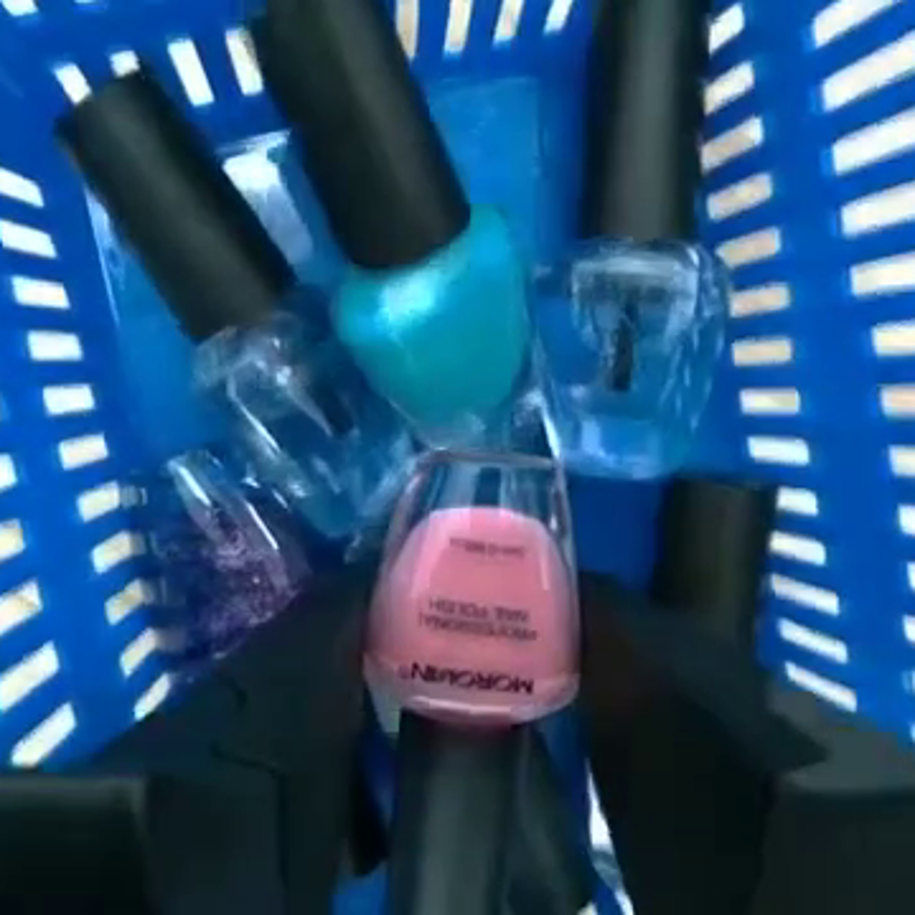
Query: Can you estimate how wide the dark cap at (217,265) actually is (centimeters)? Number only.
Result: 1.4
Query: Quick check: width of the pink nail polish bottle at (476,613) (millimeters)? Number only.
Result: 22
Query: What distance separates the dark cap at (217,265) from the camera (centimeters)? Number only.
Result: 10.0
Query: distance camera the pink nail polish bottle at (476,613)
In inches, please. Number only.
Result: 3.5
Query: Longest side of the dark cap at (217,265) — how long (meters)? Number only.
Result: 0.032
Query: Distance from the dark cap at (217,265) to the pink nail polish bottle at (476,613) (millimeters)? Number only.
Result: 52
